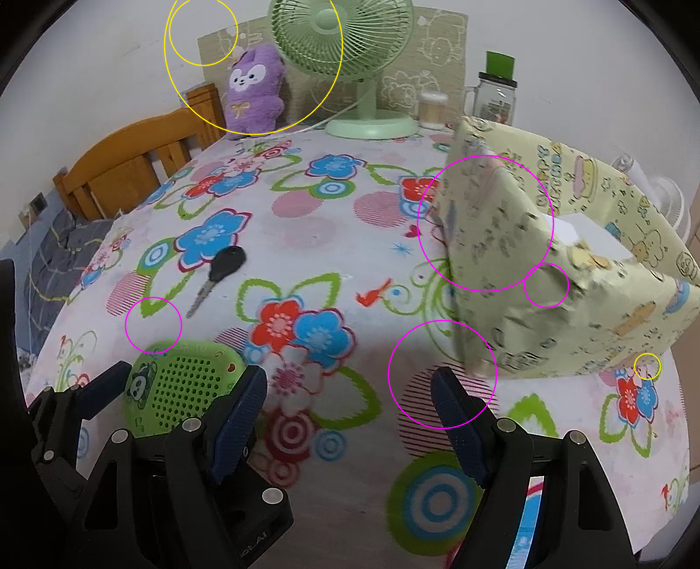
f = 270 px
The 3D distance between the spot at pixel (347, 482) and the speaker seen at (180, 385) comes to 108 millimeters.
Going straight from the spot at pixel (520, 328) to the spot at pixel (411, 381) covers 70 millimeters.
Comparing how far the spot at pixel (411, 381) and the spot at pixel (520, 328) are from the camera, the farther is the spot at pixel (411, 381).
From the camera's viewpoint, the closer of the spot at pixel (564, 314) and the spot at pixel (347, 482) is the spot at pixel (564, 314).
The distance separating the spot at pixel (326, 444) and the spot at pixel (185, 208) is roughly 316 millimeters.
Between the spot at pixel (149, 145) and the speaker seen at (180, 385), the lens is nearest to the speaker seen at (180, 385).
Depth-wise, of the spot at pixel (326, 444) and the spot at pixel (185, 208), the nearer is the spot at pixel (326, 444).
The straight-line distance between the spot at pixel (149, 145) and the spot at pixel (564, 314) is 884 millimeters.
